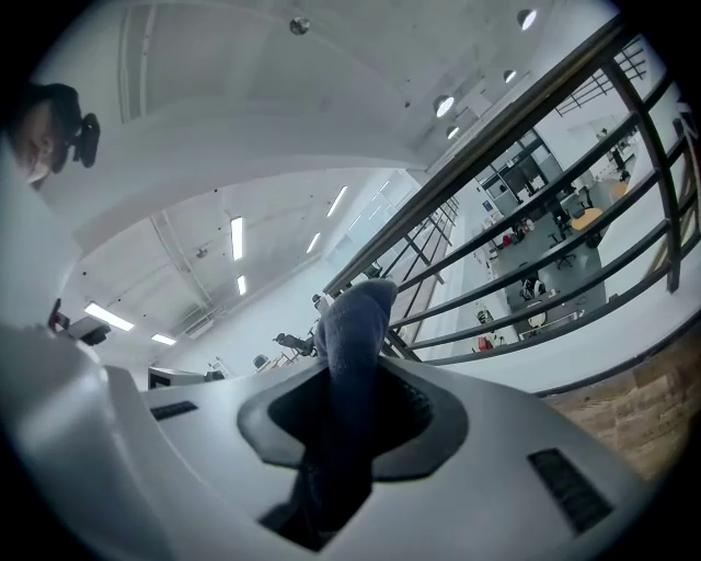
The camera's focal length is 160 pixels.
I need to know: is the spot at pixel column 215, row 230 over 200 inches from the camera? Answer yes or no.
No
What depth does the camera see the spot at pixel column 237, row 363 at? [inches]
189.3 inches
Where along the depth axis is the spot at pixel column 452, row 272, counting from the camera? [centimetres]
203.8 centimetres
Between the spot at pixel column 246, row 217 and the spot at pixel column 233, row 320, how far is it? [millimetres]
4117 millimetres
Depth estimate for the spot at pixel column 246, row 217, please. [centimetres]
370.4 centimetres
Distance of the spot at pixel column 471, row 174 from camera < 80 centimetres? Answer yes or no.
Yes
